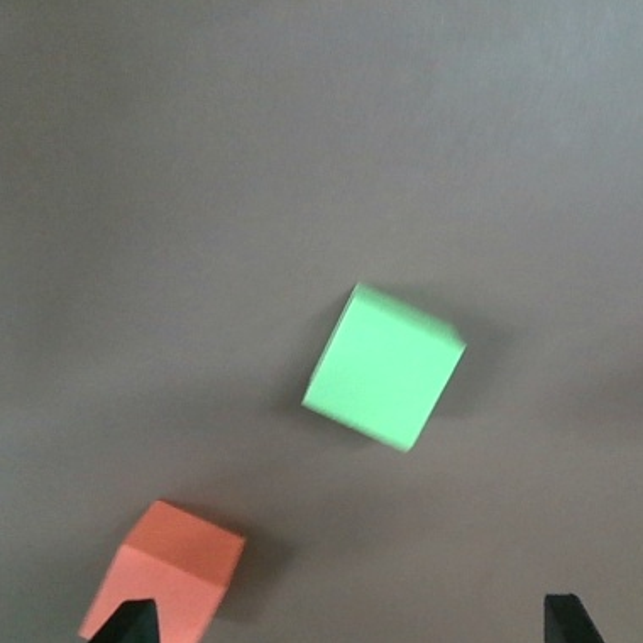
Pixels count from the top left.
Please report the left/right offset of the orange block from the gripper.

Left by 104 mm

how far away is the orange block from the camera in this shot

328 mm

